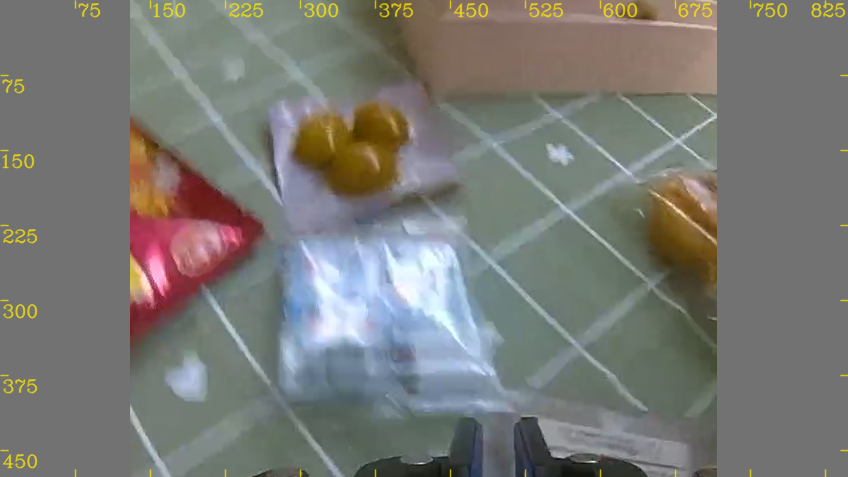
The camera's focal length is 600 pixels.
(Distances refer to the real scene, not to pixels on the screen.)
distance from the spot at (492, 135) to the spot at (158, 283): 16.5 cm
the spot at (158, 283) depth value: 20.1 cm
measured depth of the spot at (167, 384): 19.0 cm
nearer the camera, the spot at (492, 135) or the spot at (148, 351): The spot at (148, 351)
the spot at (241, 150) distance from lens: 26.4 cm
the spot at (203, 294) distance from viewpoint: 21.4 cm
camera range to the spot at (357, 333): 19.1 cm
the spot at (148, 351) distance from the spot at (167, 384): 1.6 cm
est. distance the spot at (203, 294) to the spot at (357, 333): 6.6 cm
